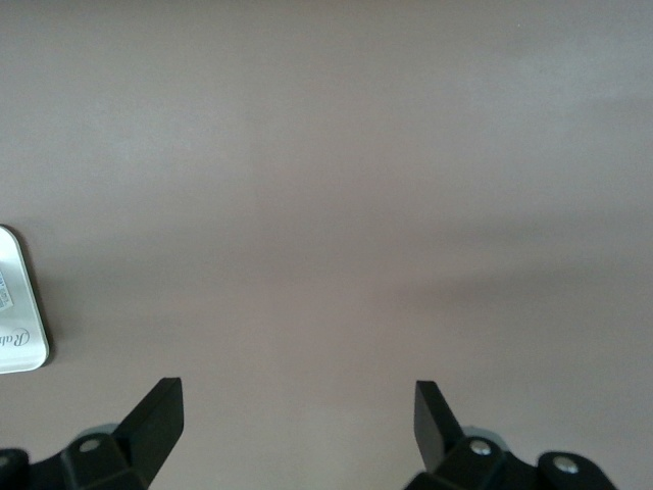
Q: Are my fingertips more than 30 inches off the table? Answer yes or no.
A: No.
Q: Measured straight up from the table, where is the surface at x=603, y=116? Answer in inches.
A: 0.0 inches.
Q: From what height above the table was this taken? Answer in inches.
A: 21.2 inches.
